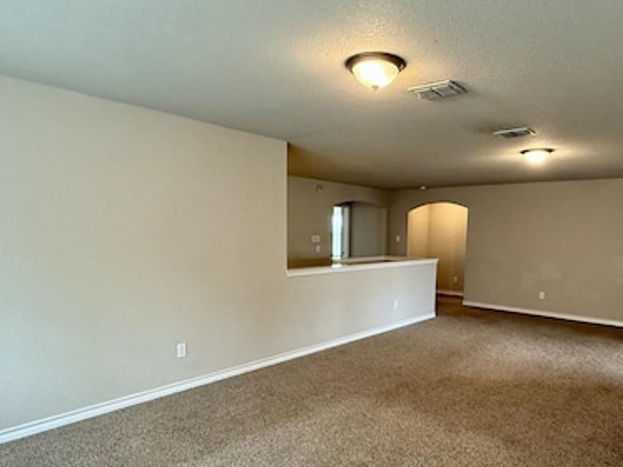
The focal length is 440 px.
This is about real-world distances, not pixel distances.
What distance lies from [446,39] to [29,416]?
3.57 metres

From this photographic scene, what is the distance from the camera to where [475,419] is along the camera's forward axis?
124 inches

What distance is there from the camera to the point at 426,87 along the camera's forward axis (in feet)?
9.46

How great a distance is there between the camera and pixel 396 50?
2380mm

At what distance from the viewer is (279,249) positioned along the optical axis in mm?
4711

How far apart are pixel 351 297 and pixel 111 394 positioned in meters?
3.03

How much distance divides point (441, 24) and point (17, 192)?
2.84 m

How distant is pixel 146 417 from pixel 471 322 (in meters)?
5.09

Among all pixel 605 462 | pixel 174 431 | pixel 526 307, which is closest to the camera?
pixel 605 462

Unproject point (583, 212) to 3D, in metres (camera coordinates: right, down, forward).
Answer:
(4.49, -0.32, 6.84)

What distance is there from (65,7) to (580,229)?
24.0 feet

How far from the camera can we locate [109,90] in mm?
3319

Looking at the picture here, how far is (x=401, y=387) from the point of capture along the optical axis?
3.88 m

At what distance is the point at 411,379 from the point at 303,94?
278cm

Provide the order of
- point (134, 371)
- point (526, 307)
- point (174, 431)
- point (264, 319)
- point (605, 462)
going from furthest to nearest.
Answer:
point (526, 307), point (264, 319), point (134, 371), point (174, 431), point (605, 462)

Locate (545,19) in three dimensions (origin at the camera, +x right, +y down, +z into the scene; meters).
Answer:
(1.05, -0.94, 1.95)

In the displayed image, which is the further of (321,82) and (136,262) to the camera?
(136,262)

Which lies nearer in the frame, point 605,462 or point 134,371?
point 605,462

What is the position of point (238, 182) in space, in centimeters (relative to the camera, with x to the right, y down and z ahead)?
(-67, -46, 435)

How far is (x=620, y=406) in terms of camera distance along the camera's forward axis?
131 inches

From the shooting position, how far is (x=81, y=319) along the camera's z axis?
338 centimetres

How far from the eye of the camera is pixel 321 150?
5.21 meters
